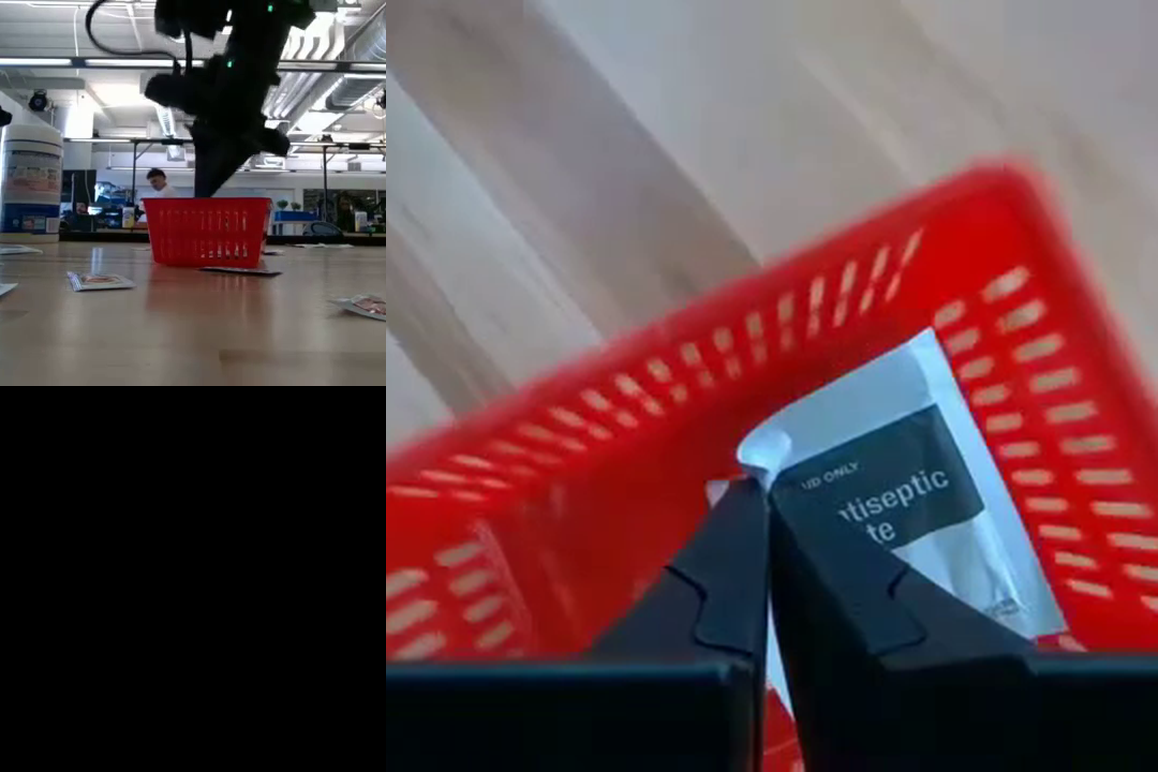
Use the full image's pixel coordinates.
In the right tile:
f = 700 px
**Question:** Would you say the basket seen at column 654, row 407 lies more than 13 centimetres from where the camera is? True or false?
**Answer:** true

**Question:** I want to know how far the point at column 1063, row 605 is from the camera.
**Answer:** 16.6 centimetres

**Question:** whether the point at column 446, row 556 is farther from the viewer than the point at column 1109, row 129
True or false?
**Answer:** false

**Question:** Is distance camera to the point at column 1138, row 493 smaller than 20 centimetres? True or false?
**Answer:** true

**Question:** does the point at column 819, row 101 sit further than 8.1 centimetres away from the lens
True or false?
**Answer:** true

